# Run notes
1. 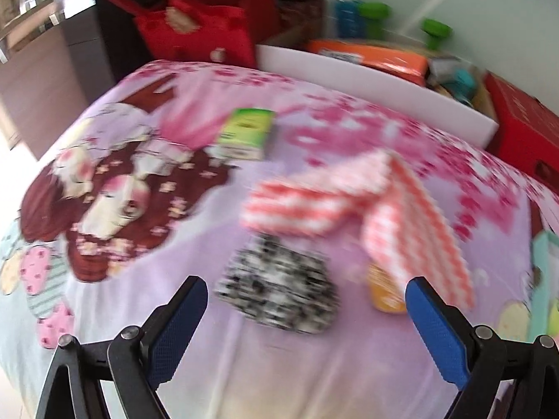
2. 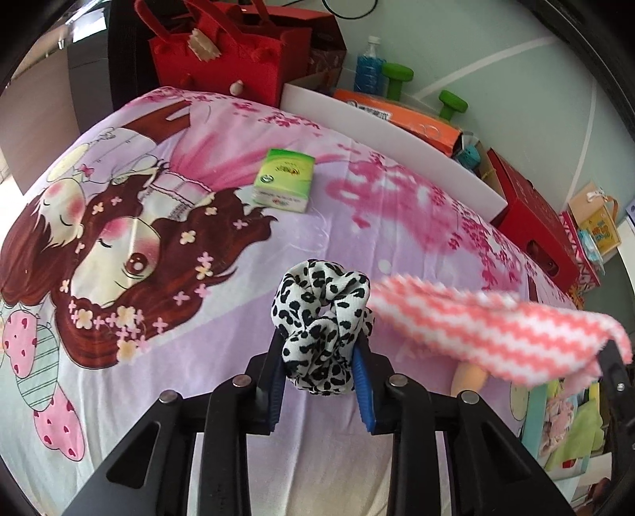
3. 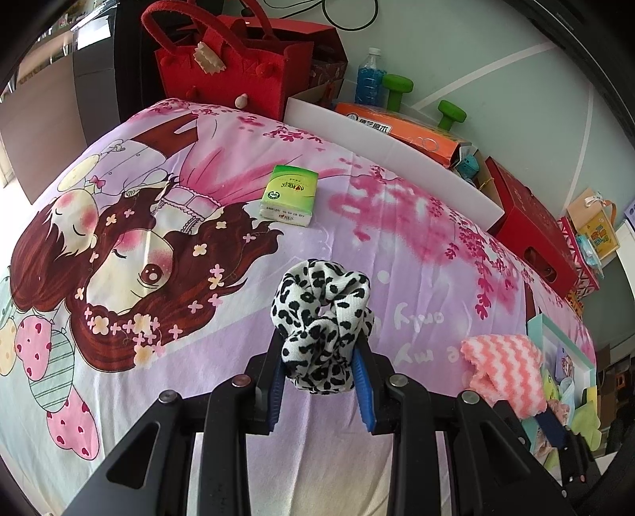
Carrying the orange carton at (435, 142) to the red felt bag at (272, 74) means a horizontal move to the left in the frame.
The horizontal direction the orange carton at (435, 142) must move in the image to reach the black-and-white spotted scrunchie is left.
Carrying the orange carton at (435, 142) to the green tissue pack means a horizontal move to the left in the frame.
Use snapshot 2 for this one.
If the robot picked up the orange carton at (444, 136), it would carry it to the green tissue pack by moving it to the left in the frame.
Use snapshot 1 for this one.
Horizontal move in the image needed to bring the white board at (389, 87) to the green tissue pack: left.
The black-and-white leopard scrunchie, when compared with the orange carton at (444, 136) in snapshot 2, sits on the left.
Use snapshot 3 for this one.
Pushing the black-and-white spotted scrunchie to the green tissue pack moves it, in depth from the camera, farther
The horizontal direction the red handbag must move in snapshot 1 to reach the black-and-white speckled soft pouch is right.
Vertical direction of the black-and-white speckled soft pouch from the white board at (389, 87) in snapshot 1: down
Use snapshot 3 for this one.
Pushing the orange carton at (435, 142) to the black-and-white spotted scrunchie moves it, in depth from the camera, closer
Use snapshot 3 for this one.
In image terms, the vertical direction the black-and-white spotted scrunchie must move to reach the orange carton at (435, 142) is up.
